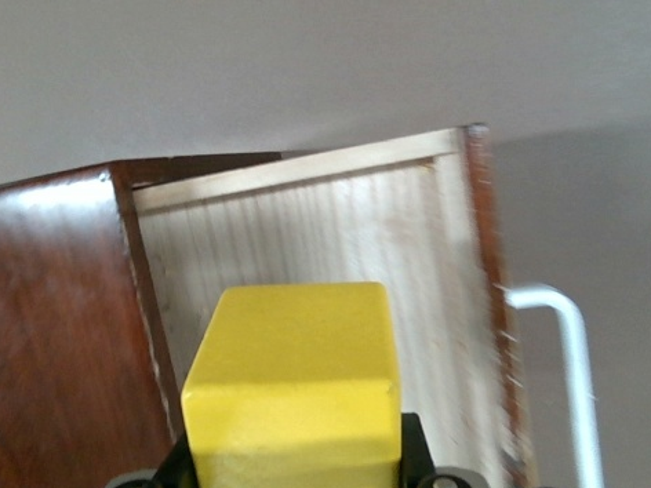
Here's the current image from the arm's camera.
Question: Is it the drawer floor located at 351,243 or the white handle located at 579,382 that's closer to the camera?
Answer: the drawer floor

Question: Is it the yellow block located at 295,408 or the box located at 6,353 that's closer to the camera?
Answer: the yellow block

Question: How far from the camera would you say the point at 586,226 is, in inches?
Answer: 14.3 in

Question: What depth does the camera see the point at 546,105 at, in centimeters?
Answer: 35.6 cm

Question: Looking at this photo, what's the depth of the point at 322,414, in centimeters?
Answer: 12.5 cm

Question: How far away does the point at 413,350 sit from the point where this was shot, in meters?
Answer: 0.247 m

